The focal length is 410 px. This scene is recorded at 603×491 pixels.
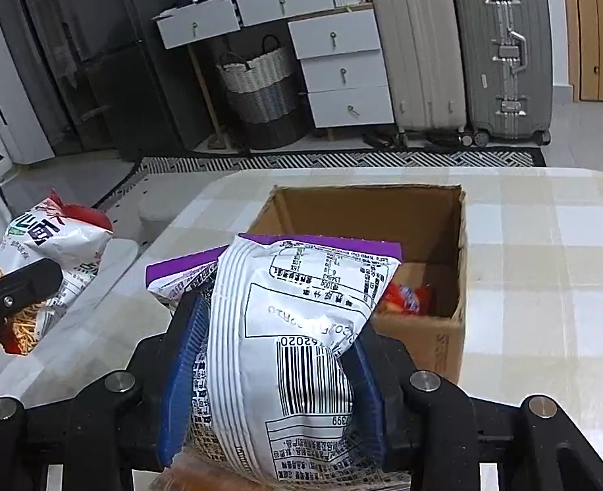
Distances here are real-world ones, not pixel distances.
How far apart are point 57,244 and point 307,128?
6.647ft

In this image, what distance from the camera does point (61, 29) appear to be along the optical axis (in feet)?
6.578

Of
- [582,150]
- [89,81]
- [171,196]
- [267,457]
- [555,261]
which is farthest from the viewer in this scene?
[89,81]

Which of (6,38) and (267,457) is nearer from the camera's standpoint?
(267,457)

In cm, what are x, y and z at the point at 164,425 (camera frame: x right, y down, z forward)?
(-2.7, 3.7, 7.3)

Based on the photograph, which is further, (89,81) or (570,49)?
(89,81)

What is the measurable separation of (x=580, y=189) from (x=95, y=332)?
73.4 cm

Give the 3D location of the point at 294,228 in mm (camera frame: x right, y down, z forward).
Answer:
(-8, -21, 501)

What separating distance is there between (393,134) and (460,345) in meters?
1.754

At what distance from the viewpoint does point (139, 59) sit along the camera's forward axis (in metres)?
1.856

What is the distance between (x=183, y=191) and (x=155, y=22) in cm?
91.2

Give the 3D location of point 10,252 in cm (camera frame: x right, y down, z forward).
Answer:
(-19.2, 1.0, 22.0)

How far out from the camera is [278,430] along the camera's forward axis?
0.100m

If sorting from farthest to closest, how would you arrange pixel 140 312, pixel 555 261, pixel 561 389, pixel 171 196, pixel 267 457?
1. pixel 171 196
2. pixel 140 312
3. pixel 555 261
4. pixel 561 389
5. pixel 267 457

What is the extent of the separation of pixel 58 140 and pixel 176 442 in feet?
11.281

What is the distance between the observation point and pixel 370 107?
1.823 metres

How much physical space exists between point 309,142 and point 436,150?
0.675 m

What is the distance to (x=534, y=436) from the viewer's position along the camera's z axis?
2.62 inches

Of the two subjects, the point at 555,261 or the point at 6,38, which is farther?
the point at 6,38

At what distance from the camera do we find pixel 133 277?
57.6 cm

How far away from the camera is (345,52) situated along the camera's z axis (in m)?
1.670

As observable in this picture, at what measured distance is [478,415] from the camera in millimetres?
78

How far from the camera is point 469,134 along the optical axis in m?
1.740
